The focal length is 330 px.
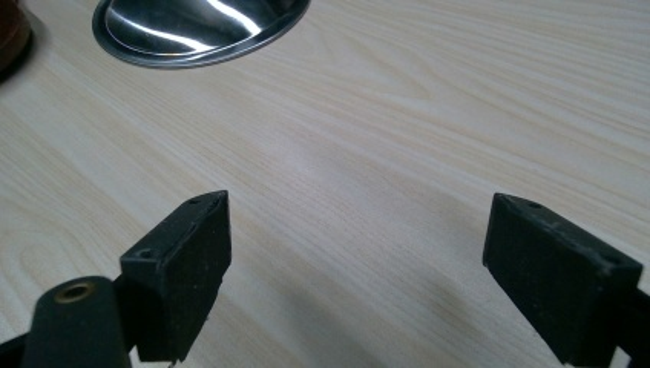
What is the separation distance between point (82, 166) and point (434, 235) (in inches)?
6.43

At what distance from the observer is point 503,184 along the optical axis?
0.139 metres

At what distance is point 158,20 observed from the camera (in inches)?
8.30

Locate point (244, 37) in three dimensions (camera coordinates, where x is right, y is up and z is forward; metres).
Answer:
(-0.048, 0.088, 0.201)

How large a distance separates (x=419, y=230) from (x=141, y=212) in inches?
4.57

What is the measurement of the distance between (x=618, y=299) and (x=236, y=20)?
0.220 m

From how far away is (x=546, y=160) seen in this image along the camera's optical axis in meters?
0.144

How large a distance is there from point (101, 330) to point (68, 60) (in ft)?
0.722

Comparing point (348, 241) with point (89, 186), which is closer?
point (348, 241)

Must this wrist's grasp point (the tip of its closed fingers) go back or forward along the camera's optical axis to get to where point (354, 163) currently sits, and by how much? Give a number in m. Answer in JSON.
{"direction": "forward", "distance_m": 0.037}

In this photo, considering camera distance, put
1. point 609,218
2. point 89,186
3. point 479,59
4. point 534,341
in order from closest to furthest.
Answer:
point 534,341 < point 609,218 < point 89,186 < point 479,59

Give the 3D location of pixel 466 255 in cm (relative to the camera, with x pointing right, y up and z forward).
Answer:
(5.3, -2.7, 12.4)

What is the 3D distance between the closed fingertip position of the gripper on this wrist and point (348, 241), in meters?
0.024

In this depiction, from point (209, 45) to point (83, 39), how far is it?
89 mm

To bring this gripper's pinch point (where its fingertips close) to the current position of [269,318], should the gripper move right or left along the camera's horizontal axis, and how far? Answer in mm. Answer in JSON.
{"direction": "left", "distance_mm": 28}

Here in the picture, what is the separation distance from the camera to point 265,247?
131 mm

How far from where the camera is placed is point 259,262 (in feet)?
0.418

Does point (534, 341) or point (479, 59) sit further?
point (479, 59)

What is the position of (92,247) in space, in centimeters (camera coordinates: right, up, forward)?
(-9.4, -2.6, 13.4)

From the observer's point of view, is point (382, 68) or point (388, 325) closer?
point (388, 325)

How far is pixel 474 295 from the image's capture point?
0.116 meters

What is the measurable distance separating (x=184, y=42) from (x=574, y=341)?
0.733ft

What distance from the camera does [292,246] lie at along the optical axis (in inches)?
5.12

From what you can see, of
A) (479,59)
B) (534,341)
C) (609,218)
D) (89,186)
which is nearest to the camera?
(534,341)

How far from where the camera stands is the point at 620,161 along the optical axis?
0.465 feet

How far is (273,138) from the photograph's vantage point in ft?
0.525

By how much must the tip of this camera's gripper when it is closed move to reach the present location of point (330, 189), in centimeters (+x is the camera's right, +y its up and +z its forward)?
(-0.6, 0.4, 3.1)
